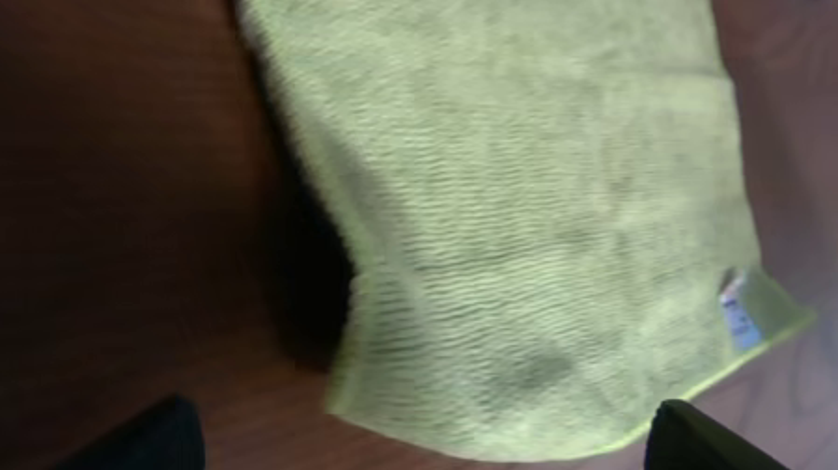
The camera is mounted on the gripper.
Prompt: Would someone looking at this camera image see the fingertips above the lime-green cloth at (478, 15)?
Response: No.

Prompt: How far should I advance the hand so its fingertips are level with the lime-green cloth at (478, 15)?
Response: 13.1 cm in the pointing direction.

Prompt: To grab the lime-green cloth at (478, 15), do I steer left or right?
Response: right

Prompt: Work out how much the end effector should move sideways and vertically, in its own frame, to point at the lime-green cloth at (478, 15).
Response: Shift 2.0 cm right and 4.4 cm up.

